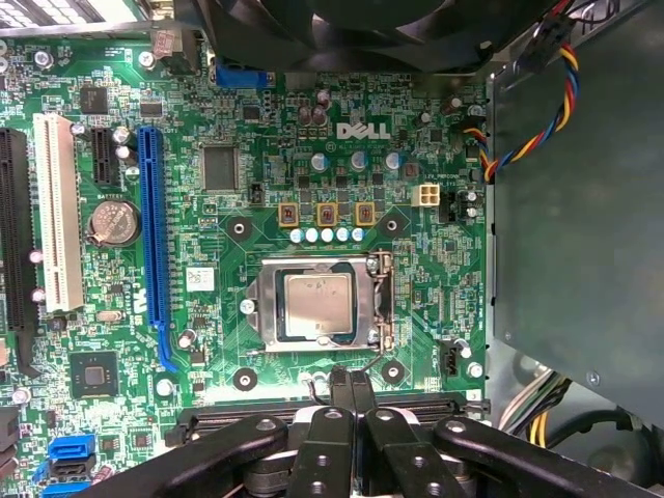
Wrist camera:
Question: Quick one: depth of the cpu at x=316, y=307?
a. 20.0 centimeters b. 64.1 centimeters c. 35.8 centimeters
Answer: a

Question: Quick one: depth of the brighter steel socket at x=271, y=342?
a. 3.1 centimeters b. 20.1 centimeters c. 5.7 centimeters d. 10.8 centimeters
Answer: b

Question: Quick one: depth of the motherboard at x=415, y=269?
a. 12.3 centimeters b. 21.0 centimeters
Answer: b

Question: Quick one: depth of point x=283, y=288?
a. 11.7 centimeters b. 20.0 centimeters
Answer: b

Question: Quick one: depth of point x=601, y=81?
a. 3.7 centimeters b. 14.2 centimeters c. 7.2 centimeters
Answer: b

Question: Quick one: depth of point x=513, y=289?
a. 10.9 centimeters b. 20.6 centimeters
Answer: b

